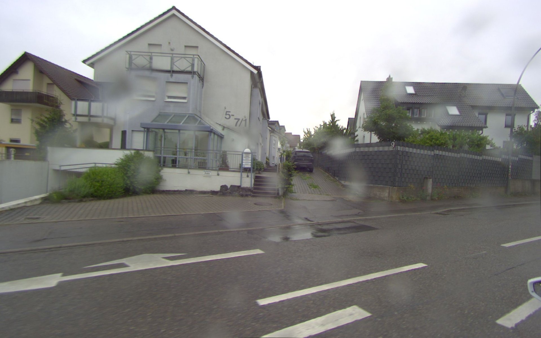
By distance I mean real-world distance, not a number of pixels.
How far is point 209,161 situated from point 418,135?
21.8 meters

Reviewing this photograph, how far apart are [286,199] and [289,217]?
111 centimetres

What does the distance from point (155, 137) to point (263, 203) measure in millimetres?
9163

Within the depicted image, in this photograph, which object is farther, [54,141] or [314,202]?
[54,141]

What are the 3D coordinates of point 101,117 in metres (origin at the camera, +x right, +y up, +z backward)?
(-10.41, 3.12, -16.92)

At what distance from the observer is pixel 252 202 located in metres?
10.6

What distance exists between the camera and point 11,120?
2637 cm

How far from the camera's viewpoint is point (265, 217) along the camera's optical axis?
8288 mm

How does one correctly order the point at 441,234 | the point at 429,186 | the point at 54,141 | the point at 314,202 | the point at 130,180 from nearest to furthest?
the point at 441,234, the point at 314,202, the point at 130,180, the point at 429,186, the point at 54,141

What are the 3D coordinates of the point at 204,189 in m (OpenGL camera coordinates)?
(-3.40, -0.90, -13.86)

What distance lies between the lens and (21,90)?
24984mm

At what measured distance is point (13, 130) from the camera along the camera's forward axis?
26336 mm

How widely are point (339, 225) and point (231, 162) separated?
11.2 metres

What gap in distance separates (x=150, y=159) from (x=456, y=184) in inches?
659

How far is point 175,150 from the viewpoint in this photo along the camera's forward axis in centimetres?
1488

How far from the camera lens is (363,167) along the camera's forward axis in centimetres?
1447

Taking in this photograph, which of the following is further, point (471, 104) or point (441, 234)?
point (471, 104)

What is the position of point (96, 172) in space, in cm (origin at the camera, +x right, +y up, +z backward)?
(-737, -6, -1162)

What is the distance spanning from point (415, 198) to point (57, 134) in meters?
20.2

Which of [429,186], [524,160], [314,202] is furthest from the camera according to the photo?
[524,160]

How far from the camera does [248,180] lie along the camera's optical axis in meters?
14.1

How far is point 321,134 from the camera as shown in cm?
2492
